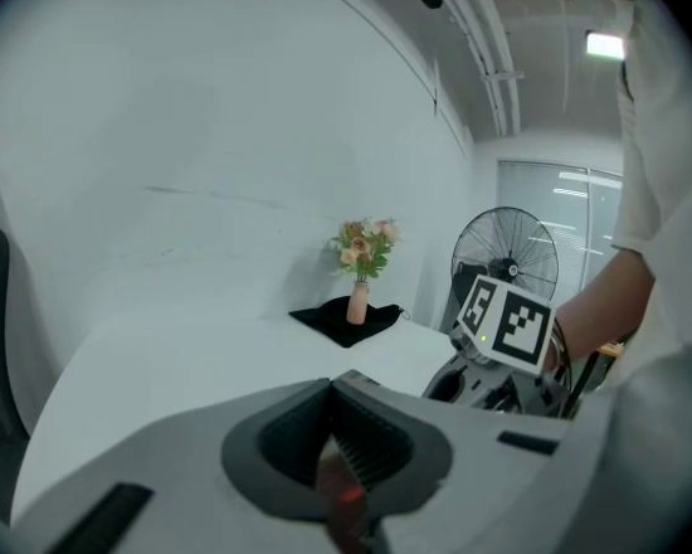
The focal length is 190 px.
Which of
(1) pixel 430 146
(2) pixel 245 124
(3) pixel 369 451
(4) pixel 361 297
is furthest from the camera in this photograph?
(1) pixel 430 146

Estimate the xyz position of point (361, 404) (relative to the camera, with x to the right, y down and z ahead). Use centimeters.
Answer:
(0.8, 5.6, 7.4)

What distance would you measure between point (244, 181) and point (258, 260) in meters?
0.197

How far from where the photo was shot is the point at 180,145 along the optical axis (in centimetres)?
27.1

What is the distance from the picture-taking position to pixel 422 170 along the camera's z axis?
0.977 m

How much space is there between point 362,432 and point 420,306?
1.399m

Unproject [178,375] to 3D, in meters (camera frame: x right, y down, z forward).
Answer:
(-0.259, 0.152, 0.209)

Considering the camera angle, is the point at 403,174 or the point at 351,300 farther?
the point at 403,174

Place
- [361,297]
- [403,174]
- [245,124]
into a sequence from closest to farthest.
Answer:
[245,124], [361,297], [403,174]

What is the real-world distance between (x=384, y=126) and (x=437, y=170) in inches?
24.55

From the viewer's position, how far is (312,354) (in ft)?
1.206

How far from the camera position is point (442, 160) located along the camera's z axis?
3.857 feet

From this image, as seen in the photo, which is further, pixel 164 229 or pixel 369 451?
pixel 164 229

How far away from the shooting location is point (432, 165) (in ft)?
3.483

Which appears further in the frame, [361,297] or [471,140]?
[471,140]

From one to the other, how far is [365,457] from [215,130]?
57.1cm

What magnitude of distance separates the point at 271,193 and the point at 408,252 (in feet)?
2.597

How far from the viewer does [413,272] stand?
1.120m

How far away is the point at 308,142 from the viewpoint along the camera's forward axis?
0.485 meters

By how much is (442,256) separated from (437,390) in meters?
1.461

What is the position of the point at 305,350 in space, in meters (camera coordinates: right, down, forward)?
(-0.085, 0.156, 0.376)

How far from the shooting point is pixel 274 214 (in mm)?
467

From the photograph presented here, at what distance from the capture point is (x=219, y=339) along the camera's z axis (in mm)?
341
